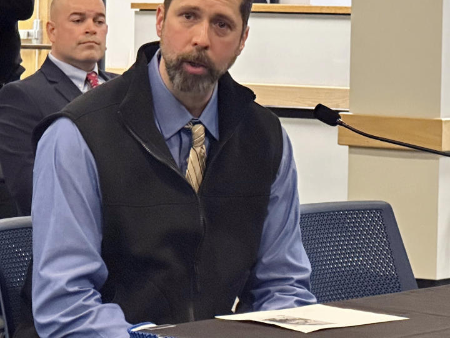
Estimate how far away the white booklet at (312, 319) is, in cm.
231.4
